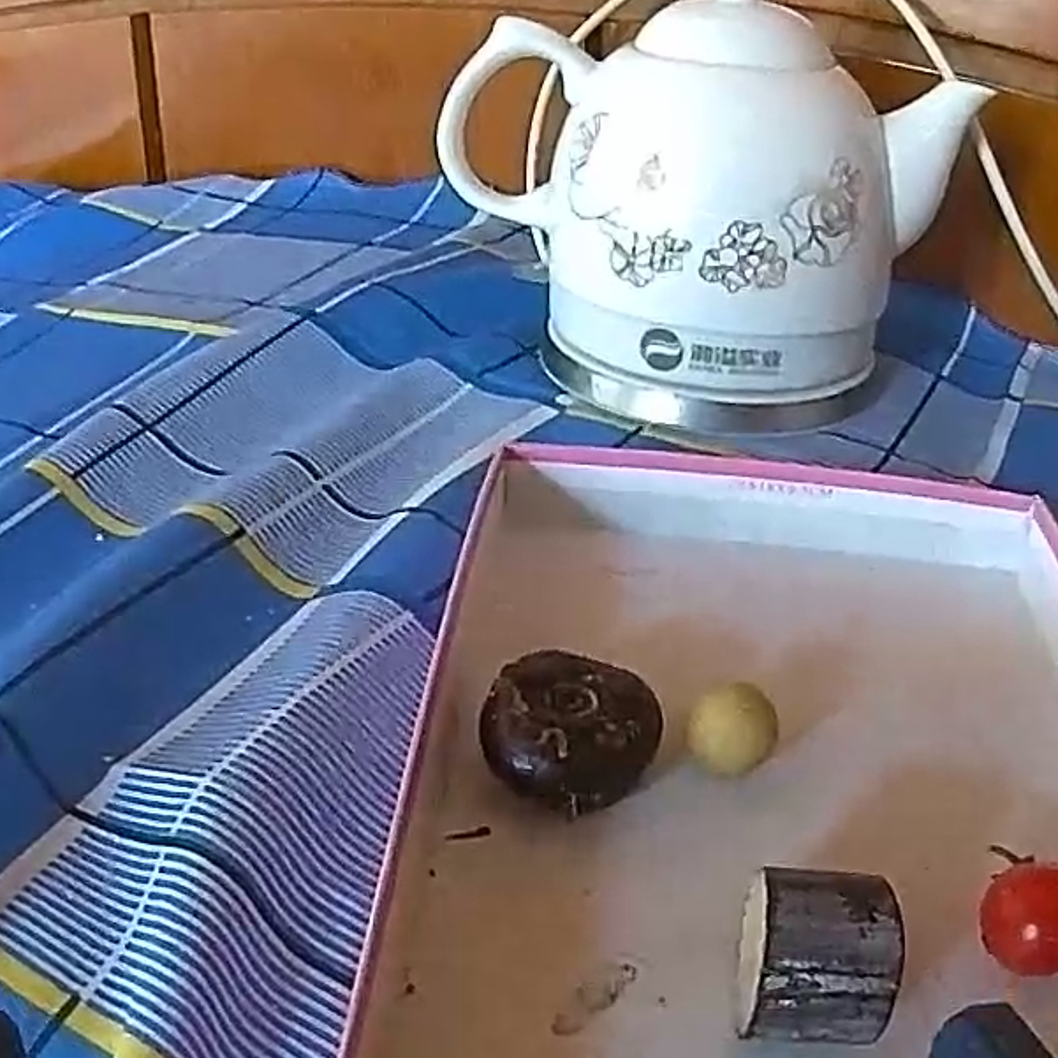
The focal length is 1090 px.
Accounting for perspective, the smaller of the red tomato at x=1032, y=916 and the dark round fruit at x=565, y=734 is the red tomato.
For the pink-rimmed white tray at x=900, y=666 to get to the dark round fruit at x=565, y=734, it must be dragged across the image to the left.
In the photo, the pink-rimmed white tray at x=900, y=666 appears, relative to the small pale ball, more to the right.
Which way the cut dark cylinder moves to reach the red tomato at x=1032, y=916, left or right in the image: right.
The vertical direction in the picture that takes the white floral kettle to the red tomato at x=1032, y=916 is down.
Judged by distance to the camera, the red tomato at x=1032, y=916 versus the pink-rimmed white tray at x=900, y=666 is closer.
